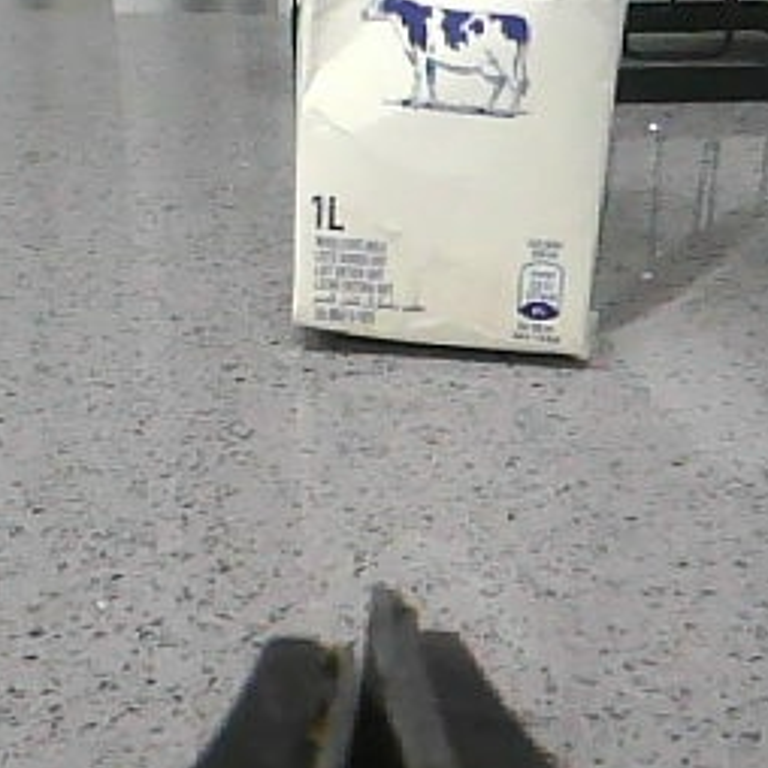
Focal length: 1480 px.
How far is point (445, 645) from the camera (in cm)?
11.6
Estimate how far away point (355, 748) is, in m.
0.111
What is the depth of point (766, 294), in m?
0.404
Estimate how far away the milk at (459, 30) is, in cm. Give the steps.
Actual size ≈ 7.0 cm
Opposite edges: (304, 18), (618, 44)
Apparent size = √((618 − 304)² + (44 − 18)²) = 315 px
Depth = focal length × actual size / apparent size = 1480 × 7.0 / 315 = 32.9 cm
